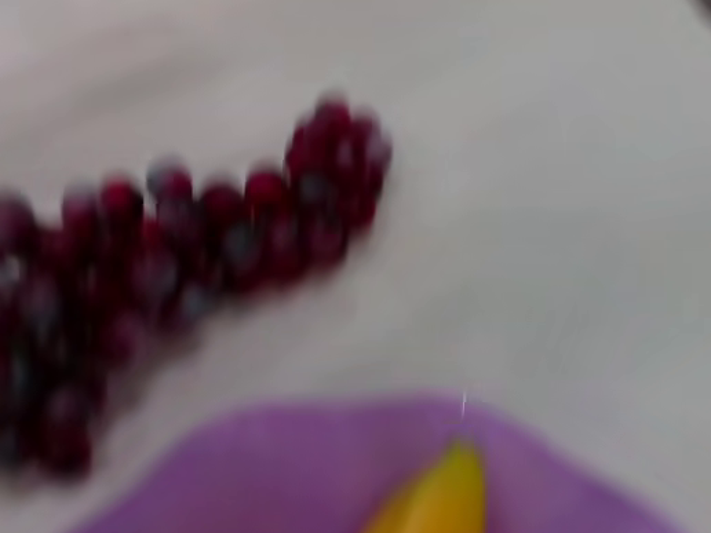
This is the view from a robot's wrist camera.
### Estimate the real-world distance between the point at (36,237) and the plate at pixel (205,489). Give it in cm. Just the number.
11.8

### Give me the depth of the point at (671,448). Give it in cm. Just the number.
31.0

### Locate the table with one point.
(550,215)

